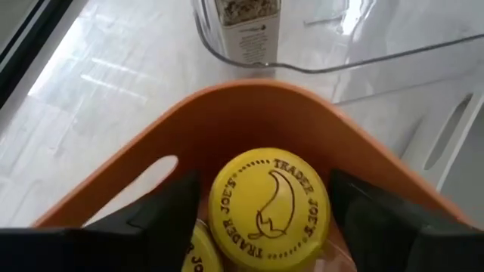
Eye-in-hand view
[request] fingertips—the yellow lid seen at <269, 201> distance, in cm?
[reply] Approximately 1.5cm.
